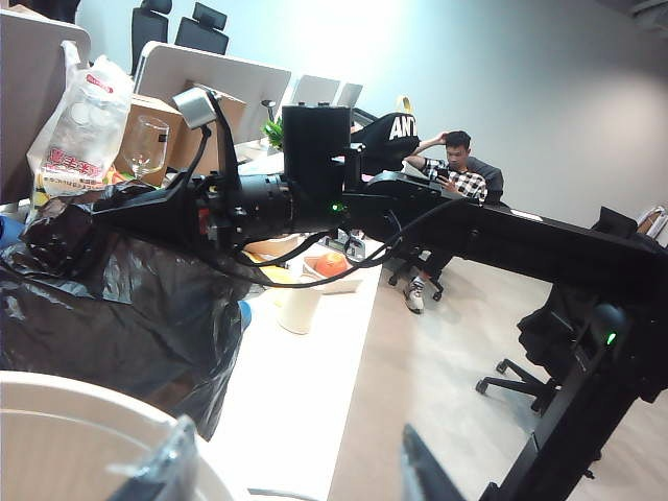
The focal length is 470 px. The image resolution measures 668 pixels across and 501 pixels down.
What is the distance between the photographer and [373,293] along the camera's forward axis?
1227 mm

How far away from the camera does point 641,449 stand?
2.809 m

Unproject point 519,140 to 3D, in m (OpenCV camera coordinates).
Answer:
(1.786, -1.133, 4.816)

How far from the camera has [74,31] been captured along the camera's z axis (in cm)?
79.9

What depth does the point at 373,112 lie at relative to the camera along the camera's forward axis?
478.2cm

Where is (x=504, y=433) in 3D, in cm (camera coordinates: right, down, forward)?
(80.8, 90.7, 237.9)

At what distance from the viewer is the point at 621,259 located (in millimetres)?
393

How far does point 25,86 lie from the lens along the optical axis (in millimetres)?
749

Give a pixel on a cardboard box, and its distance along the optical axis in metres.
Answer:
(157, 115), 1.001 metres

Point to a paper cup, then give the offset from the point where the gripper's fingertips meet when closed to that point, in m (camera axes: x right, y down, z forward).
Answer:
[297, 308], offset (-0.076, 0.069, 0.800)

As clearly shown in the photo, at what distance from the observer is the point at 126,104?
0.893 meters

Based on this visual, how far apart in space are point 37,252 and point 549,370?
2.575 m

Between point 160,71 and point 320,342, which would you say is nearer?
point 320,342

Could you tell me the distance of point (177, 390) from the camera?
1.334 ft

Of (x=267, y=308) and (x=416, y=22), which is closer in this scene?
(x=267, y=308)

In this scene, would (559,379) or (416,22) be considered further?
(416,22)

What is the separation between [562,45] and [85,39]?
4.808m

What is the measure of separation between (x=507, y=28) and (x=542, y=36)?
33.9 centimetres

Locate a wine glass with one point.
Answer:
(146, 146)

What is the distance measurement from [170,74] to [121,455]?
3.682 ft
